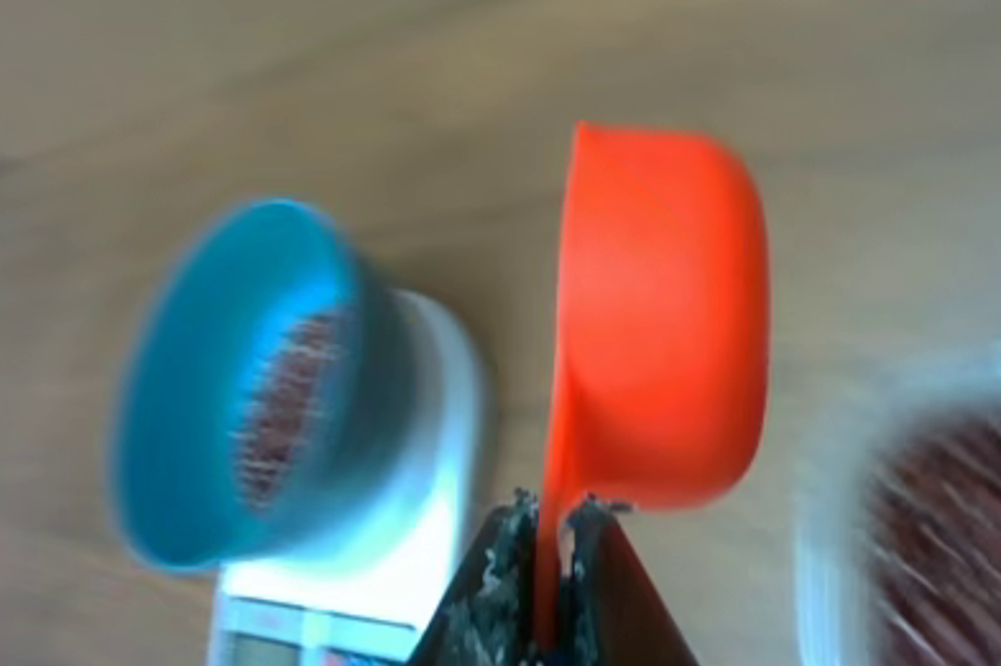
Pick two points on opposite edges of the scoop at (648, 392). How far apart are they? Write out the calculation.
Physical size ≈ 2.8 cm
Opposite edges: (554, 385), (763, 402)
Size in the image = √((763 − 554)² + (402 − 385)²) = 210 px
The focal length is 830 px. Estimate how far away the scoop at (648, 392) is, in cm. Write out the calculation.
Depth = focal length × physical size ÷ size in the image = 830 × 2.8 ÷ 210 = 11.1 cm
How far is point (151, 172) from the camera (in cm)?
73.0
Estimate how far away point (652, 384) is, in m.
0.10
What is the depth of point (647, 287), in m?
0.10
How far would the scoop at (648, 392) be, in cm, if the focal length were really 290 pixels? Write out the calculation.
Depth = focal length × physical size ÷ size in the image = 290 × 2.8 ÷ 210 = 3.9 cm
